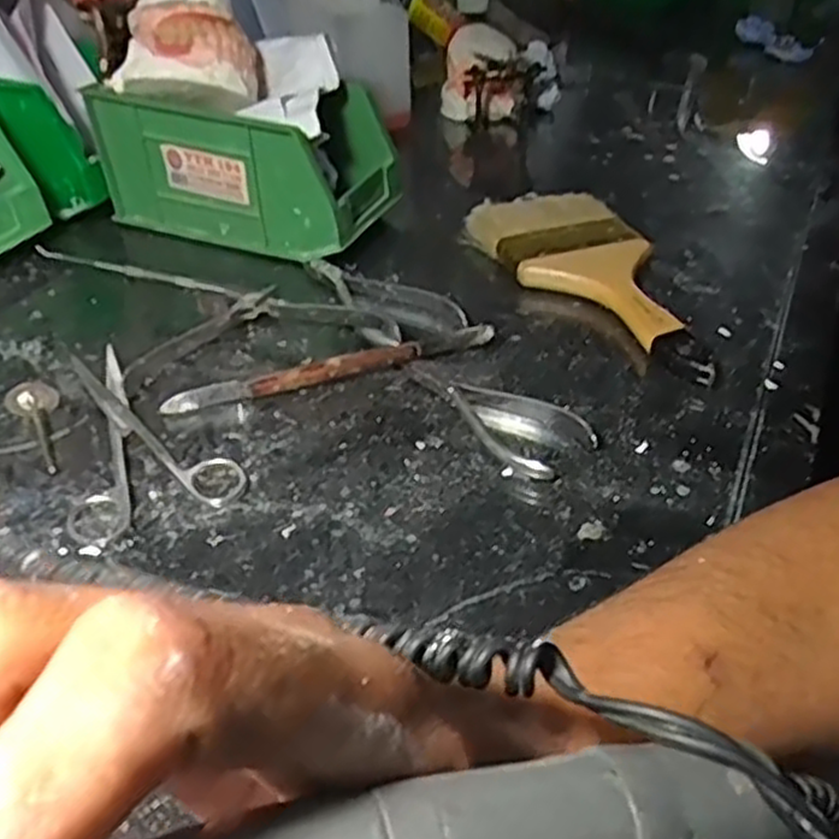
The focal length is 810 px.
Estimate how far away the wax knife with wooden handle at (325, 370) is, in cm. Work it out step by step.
Opposite edges: (159, 410), (494, 332)
Real span across the view ≈ 18.1 cm
Apparent span = √((494 - 159)² + (410 - 332)²) = 344 px
Distance = focal length · real span / apparent span = 810 · 18.1 / 344 = 42.6 cm
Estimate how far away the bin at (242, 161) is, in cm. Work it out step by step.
Opposite edges: (103, 173), (398, 171)
Real span across the view ≈ 19.7 cm
Apparent span = √((398 - 103)² + (173 - 171)²) = 295 px
Distance = focal length · real span / apparent span = 810 · 19.7 / 295 = 54.1 cm
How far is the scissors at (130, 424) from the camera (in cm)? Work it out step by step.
Opposite edges: (107, 343), (107, 545)
Real span across the view ≈ 9.6 cm
Apparent span = 545 - 343 = 202 px
Distance = focal length · real span / apparent span = 810 · 9.6 / 202 = 38.5 cm
